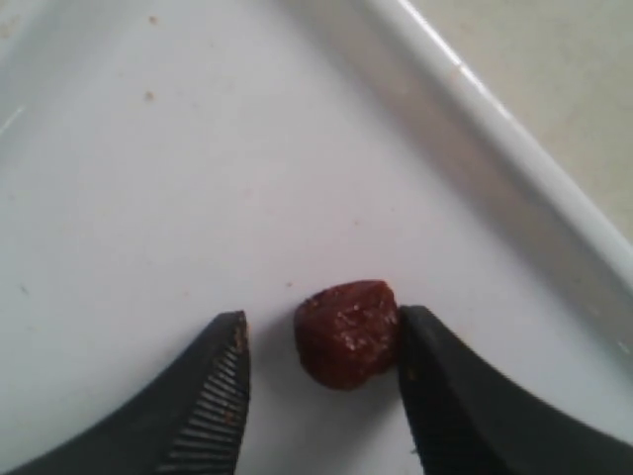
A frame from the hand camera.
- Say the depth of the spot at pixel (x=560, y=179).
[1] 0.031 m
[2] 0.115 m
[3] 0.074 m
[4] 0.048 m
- 2
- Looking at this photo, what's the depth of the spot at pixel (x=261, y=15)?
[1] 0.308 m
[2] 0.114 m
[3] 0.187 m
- 2
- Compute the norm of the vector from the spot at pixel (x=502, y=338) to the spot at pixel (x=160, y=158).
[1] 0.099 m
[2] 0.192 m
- 1
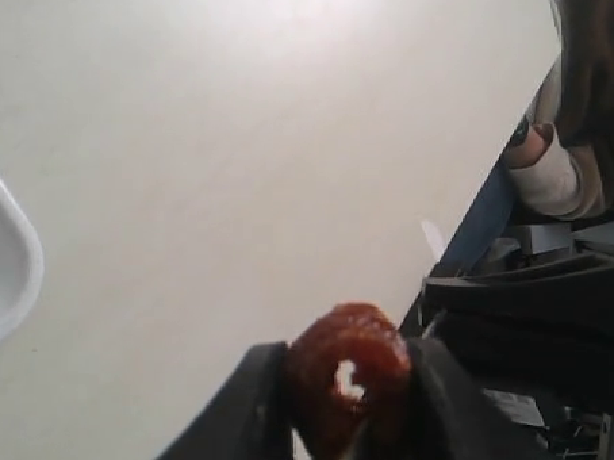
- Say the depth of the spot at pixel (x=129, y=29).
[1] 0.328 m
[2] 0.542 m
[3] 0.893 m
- 1
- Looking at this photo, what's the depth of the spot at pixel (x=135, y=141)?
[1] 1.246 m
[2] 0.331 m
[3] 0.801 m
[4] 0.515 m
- 2
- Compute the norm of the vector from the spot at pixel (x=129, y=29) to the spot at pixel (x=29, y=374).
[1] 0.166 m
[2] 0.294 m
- 1
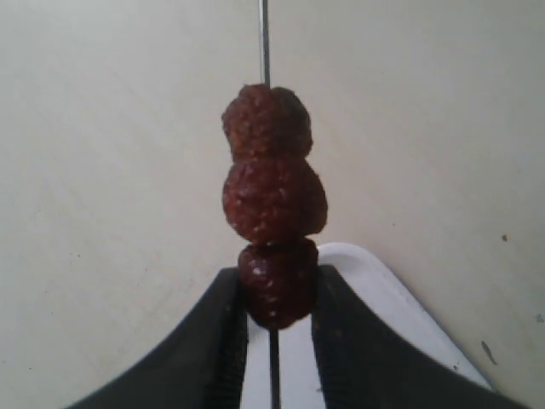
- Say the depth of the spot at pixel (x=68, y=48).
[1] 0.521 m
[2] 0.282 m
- 2
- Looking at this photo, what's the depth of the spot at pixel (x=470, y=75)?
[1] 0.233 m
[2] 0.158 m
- 1
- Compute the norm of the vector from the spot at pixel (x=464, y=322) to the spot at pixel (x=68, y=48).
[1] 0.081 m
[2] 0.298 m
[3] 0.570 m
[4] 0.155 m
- 2
